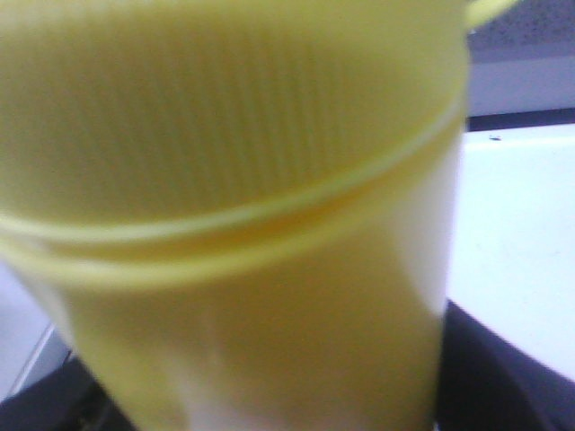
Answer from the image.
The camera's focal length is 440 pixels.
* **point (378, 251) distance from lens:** 12 centimeters
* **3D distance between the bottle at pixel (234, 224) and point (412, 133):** 13 centimeters
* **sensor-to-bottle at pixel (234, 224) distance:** 8 centimeters
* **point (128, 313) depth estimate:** 7 centimeters
